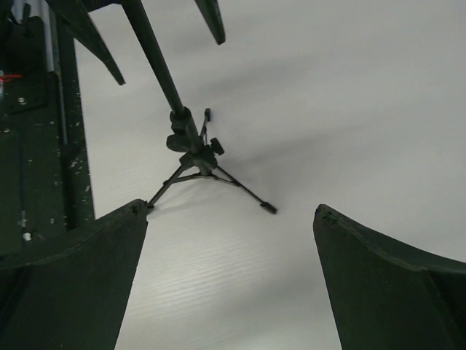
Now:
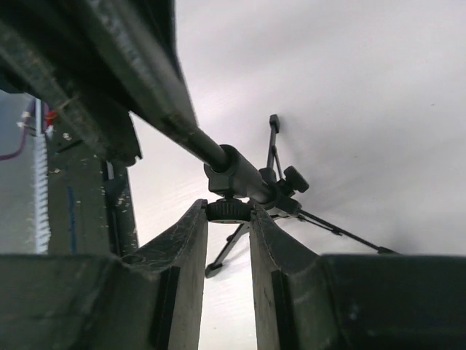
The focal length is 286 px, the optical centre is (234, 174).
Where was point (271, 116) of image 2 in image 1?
[206, 109]
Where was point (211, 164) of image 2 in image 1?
moved
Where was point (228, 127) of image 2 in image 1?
hidden
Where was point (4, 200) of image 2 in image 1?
out of view
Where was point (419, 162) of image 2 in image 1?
[297, 150]
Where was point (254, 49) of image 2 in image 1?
[200, 63]
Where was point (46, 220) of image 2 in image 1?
out of view
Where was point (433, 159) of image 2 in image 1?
[305, 149]
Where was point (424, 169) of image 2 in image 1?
[299, 154]
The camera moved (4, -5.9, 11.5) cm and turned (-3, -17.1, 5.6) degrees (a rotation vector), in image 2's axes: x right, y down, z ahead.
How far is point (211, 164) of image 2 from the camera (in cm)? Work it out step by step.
Same point in image 1: it moved, so can't triangulate
Depth ≈ 12.5 cm
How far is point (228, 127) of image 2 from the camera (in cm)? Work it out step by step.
Same point in image 1: hidden, so can't triangulate
Depth ≈ 32.9 cm
